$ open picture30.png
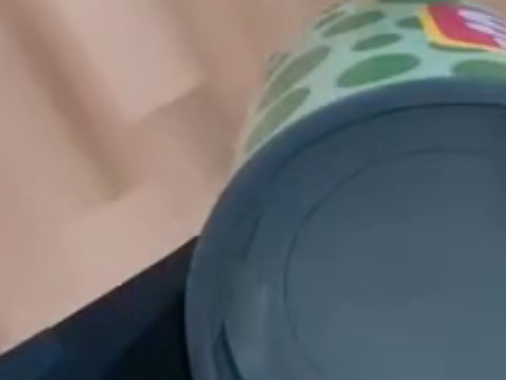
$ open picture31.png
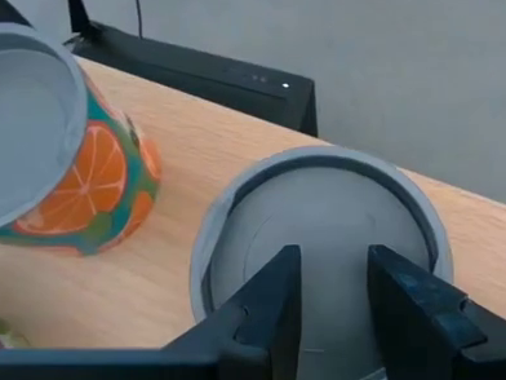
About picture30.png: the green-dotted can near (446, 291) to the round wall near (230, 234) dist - 2.8 cm
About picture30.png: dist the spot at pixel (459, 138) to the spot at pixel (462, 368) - 3.0 cm
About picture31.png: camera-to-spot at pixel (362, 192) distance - 11.0 cm
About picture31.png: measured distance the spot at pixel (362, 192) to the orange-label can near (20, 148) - 9.7 cm
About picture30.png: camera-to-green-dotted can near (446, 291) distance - 8.9 cm
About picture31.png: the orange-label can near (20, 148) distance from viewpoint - 12.6 cm
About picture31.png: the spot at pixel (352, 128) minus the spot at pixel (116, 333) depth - 106.3 cm
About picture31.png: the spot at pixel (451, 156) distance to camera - 115.8 cm
